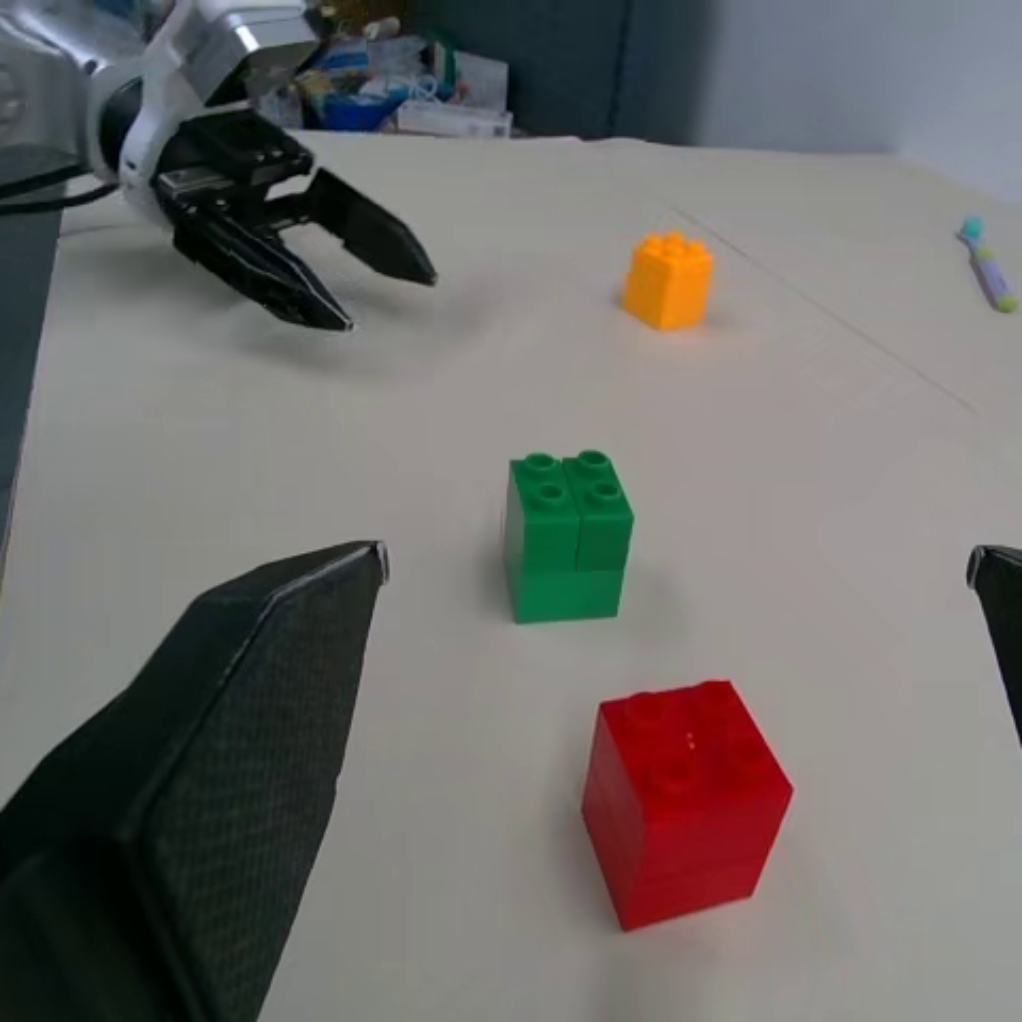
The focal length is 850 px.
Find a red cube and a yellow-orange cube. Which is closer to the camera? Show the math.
Red cube: pixel (688, 788), depth ≈ 16.5 cm
Yellow-orange cube: pixel (673, 267), depth ≈ 42.8 cm
Depths: 16.5 < 42.8
Answer: red cube
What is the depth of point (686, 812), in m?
0.161
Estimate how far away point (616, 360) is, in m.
0.407
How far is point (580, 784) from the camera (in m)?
0.208
